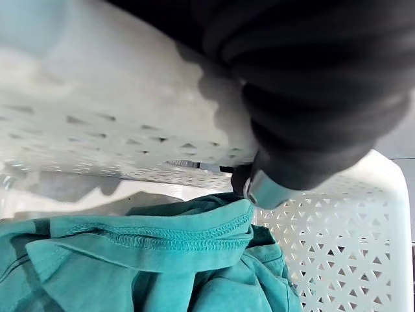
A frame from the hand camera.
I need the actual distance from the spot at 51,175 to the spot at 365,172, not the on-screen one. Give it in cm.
24.2 centimetres

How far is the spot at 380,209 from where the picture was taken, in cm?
15.7 centimetres

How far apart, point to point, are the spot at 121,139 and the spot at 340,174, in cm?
12.5 centimetres

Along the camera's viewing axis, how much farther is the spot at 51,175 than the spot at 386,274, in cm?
2.2 centimetres

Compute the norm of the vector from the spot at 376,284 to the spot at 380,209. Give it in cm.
5.8 centimetres

